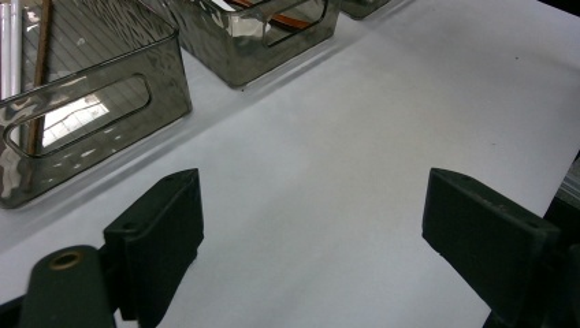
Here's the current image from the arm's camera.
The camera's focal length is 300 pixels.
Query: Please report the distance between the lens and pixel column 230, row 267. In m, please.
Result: 0.192
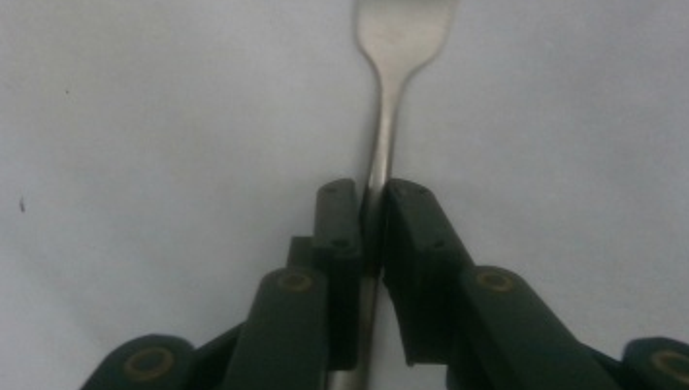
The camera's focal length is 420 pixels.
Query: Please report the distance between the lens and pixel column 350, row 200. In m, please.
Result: 0.086
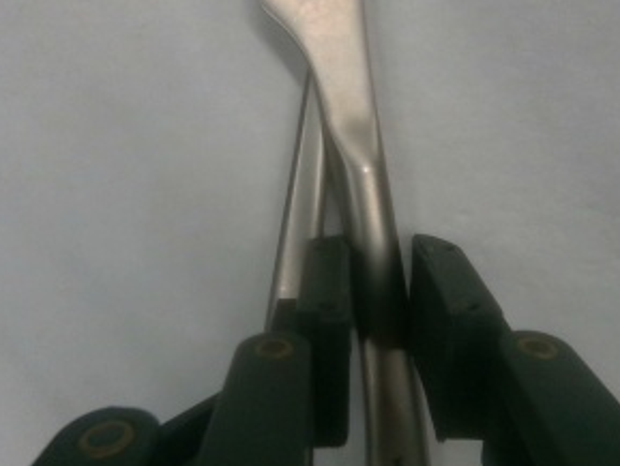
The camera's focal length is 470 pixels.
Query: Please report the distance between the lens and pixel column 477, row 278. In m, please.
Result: 0.077
